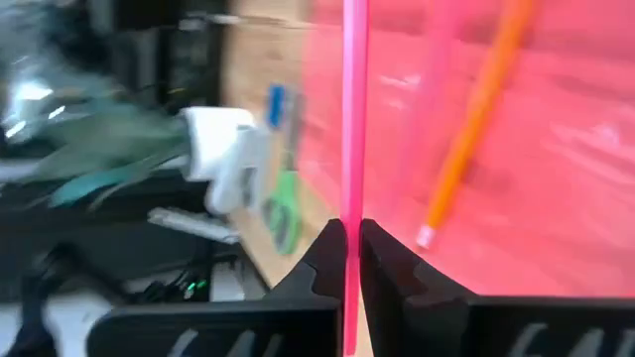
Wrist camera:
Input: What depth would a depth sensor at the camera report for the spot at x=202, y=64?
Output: Around 49.2 cm.
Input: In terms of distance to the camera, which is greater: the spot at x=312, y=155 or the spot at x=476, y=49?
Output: The spot at x=312, y=155.
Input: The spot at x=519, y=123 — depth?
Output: Around 15.0 cm.
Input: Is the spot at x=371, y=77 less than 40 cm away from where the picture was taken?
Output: Yes.
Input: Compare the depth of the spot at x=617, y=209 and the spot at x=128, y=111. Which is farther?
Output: The spot at x=128, y=111.
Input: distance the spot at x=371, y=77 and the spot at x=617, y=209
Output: Around 15.5 cm.
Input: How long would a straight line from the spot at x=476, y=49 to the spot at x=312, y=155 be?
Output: Around 16.7 cm.
